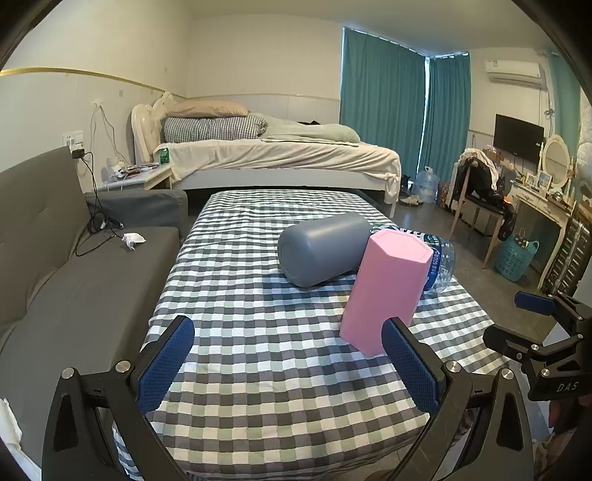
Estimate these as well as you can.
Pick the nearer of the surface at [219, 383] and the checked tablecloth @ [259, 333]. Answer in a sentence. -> Of the surface at [219, 383] and the checked tablecloth @ [259, 333], nearest the camera position is the surface at [219, 383].
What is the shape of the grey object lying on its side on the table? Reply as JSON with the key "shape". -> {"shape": "cylinder"}
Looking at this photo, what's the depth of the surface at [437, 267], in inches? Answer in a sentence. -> The surface at [437, 267] appears at a camera distance of 8.5 inches.
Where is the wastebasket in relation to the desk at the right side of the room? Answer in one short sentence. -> The wastebasket is on the floor next to the desk.
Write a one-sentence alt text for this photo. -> Gripper jaws reach toward objects on a cloth-covered table in a room with a sofa and a bed.
